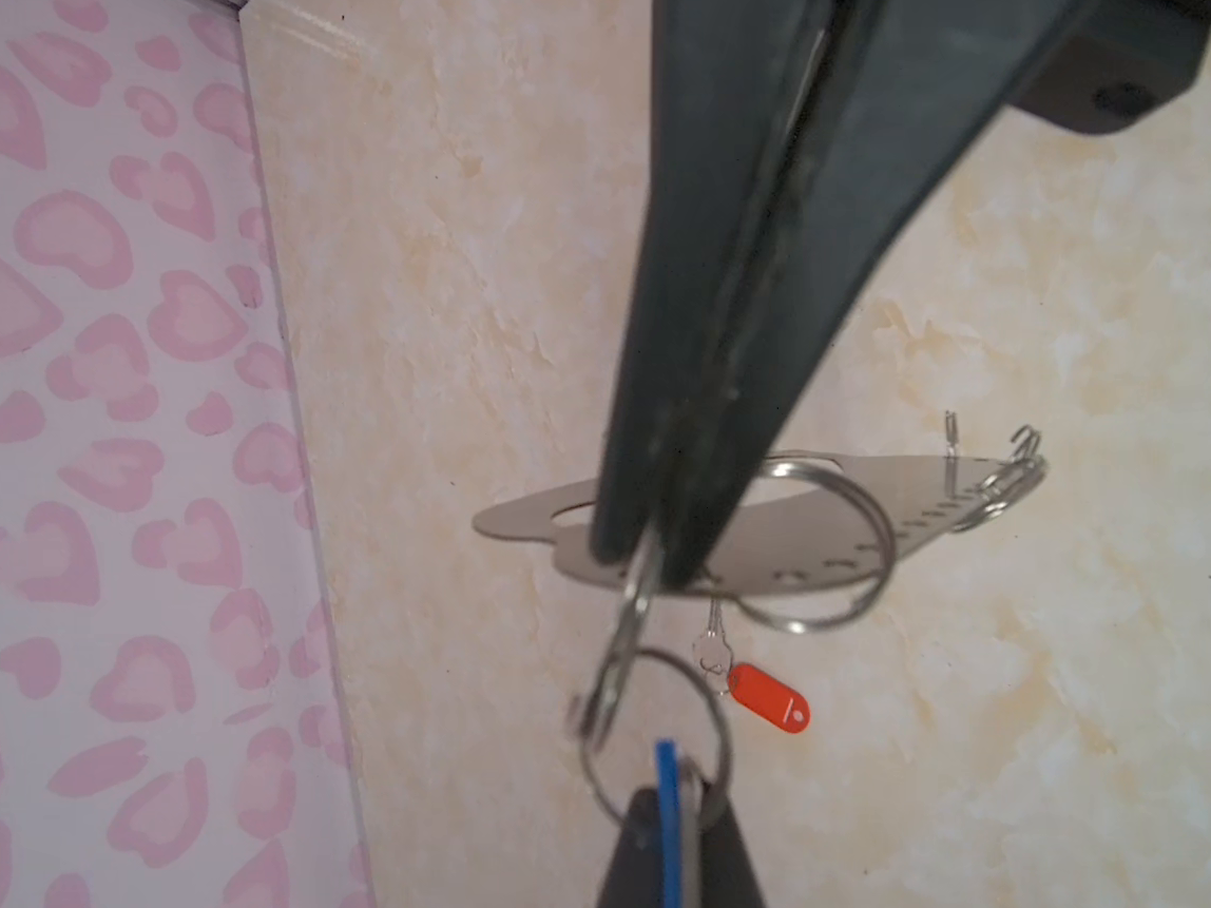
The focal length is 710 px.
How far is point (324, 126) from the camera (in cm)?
58.3
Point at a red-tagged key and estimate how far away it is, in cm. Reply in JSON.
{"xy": [761, 693], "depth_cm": 39.3}
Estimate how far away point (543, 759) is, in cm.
47.9
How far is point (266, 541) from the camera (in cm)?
60.2
